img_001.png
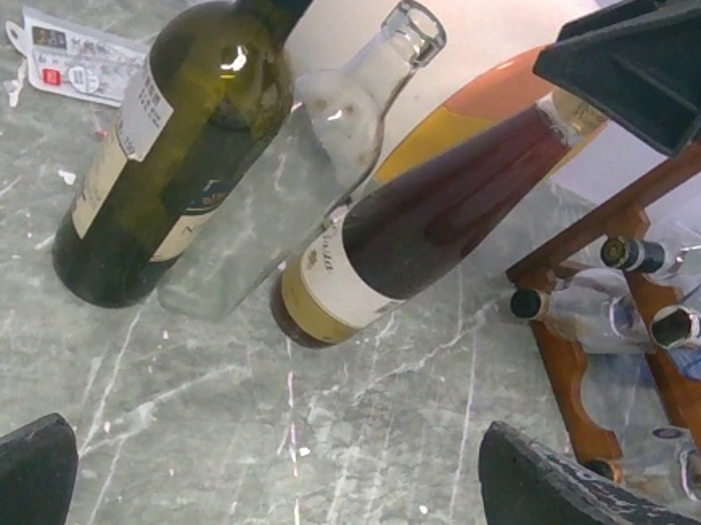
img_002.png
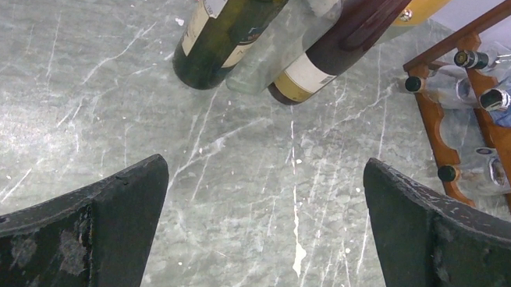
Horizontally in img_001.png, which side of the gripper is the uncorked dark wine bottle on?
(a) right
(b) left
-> (b) left
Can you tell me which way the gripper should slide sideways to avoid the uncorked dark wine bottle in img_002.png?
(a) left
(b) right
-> (a) left
